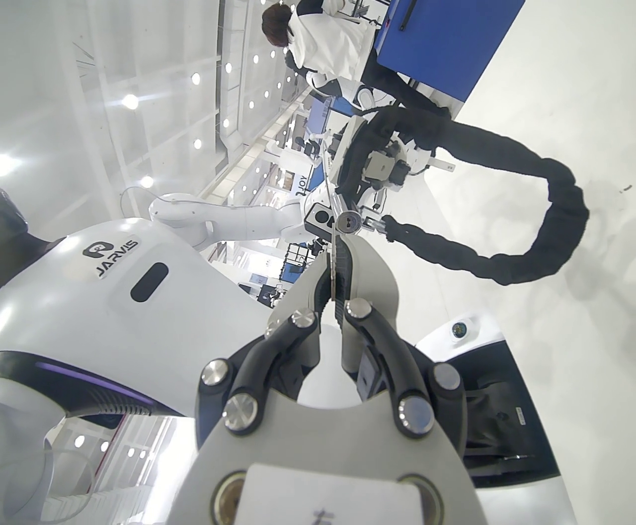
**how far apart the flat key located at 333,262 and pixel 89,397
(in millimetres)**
406mm.

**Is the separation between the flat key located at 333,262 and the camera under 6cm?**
No.

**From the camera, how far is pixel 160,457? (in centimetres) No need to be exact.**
385cm.

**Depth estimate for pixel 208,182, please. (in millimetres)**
5415mm.

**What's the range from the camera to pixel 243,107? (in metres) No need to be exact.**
5.71m.

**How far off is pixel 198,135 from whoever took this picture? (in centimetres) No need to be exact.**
462cm.

